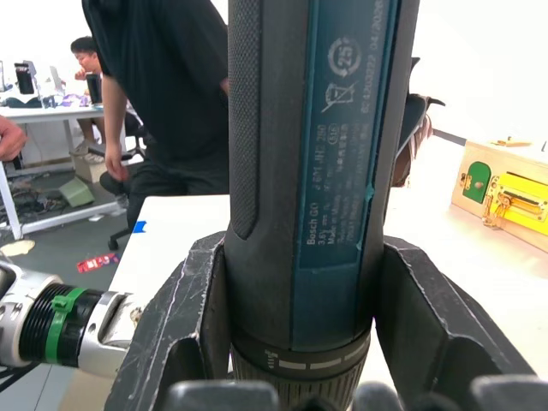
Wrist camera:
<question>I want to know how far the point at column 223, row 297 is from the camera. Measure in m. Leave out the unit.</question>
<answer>0.075</answer>
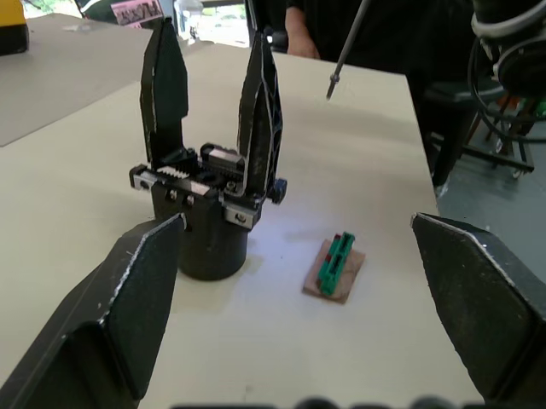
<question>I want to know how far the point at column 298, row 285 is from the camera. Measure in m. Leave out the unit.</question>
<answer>0.212</answer>
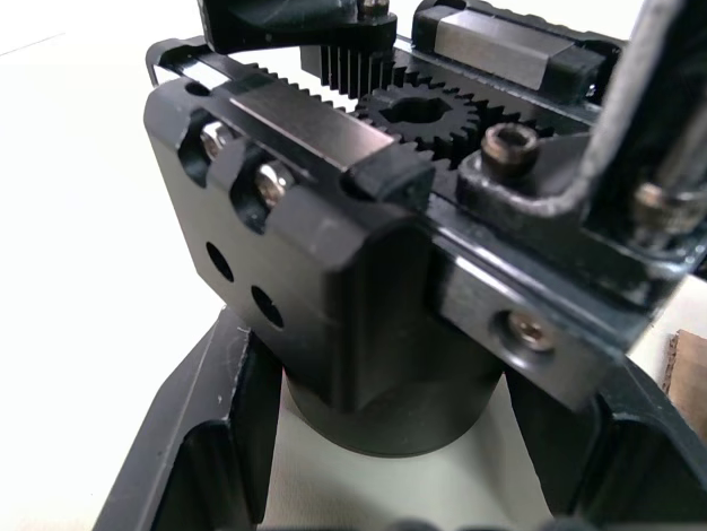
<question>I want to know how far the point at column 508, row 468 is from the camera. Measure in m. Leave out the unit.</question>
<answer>0.088</answer>
